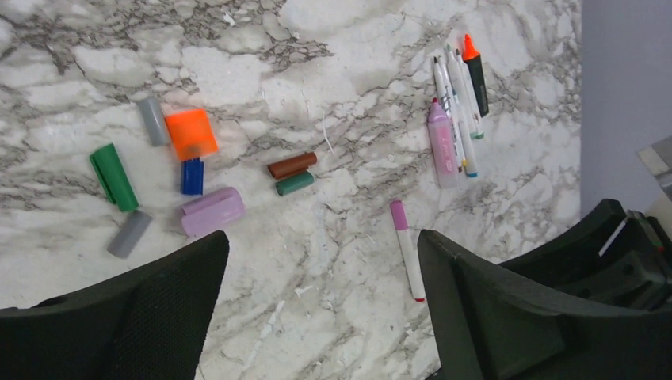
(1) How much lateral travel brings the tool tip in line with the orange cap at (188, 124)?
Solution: Left by 3.6 inches
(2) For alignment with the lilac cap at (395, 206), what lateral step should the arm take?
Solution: Right by 2.6 inches
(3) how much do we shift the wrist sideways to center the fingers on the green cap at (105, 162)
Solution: Left by 5.1 inches
